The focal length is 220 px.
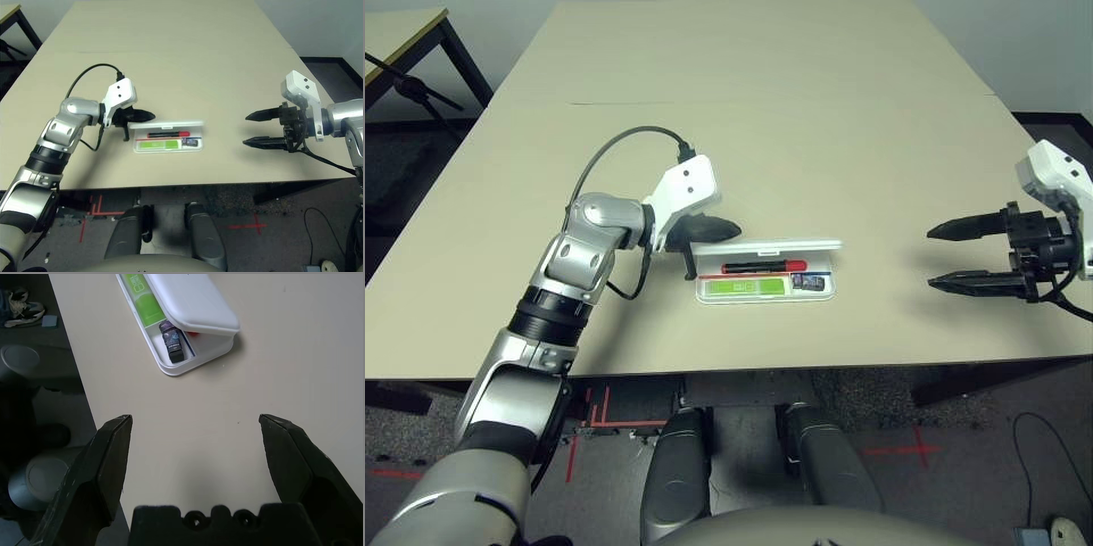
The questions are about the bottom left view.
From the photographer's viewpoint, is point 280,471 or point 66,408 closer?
point 280,471

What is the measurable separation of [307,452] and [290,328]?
0.197 m

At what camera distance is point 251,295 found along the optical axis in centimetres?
25.5

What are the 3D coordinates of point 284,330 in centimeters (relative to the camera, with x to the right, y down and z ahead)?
(11.4, -8.6, 23.6)

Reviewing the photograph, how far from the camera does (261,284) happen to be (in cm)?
25.8

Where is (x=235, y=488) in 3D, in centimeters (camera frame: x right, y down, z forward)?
(5.0, 6.8, 19.3)

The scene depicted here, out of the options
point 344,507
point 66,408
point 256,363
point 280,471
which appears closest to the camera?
point 344,507

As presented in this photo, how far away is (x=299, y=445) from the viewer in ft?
0.287

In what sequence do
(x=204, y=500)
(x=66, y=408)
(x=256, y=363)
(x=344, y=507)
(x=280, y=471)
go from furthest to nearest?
1. (x=66, y=408)
2. (x=256, y=363)
3. (x=204, y=500)
4. (x=280, y=471)
5. (x=344, y=507)

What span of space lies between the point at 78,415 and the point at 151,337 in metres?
0.885

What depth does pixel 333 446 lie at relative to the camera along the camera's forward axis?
192 millimetres

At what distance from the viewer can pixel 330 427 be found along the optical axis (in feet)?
0.648

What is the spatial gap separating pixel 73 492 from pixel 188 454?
14.6cm

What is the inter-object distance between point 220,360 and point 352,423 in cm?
13.5

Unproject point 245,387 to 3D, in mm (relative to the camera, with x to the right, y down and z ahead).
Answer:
(67, -23, 222)

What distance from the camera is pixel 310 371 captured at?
0.712 feet

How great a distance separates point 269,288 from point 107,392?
220 mm

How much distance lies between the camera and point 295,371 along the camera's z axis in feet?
0.720

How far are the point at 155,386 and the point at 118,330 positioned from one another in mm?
90

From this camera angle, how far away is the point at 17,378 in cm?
40.4

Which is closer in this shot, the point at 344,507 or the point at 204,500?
the point at 344,507

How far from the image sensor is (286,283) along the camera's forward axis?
0.255m

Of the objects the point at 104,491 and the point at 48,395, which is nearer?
the point at 104,491
